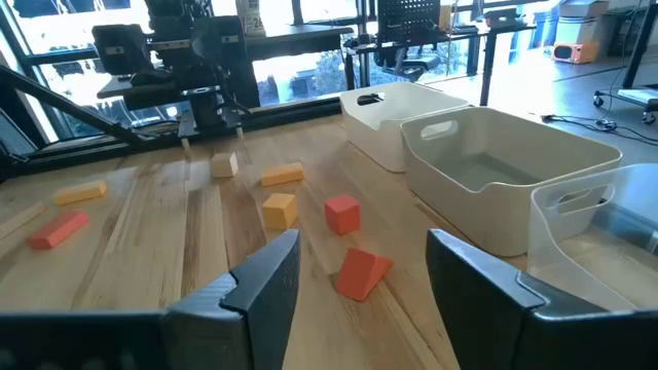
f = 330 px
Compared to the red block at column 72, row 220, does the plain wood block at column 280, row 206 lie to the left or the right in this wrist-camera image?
Right

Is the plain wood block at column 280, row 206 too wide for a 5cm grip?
No

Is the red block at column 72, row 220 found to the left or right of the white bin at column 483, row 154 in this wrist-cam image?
Left

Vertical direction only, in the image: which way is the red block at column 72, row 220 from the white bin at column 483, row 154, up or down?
Down

